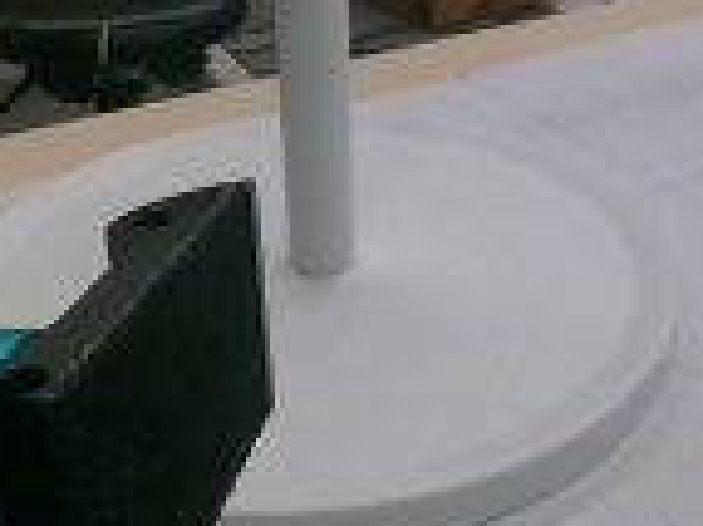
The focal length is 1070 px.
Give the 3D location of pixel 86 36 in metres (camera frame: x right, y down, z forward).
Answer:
(-0.267, -0.235, 1.153)

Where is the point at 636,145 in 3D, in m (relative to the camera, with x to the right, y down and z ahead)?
(0.111, -0.046, 0.404)

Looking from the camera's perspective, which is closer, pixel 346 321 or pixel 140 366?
pixel 140 366

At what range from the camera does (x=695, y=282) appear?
0.32 metres

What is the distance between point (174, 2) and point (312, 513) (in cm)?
104.8

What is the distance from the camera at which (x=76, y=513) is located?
0.07 meters

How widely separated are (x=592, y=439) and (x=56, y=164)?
23.9 centimetres

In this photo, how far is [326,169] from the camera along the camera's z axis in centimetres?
29.7

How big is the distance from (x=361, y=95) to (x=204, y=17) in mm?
780

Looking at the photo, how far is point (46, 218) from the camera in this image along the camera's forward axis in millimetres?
347

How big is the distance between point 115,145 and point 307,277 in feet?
0.48

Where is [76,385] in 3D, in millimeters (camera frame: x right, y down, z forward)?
(-17, 8, 73)

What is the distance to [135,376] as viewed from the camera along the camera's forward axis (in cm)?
8.1

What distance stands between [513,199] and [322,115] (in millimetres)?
88

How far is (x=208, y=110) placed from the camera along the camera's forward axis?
46.0 cm

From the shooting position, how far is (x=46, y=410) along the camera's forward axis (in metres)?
0.07

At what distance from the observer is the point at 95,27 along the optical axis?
115.3 cm

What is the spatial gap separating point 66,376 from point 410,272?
242 millimetres

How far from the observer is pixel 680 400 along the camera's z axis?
27.2 centimetres
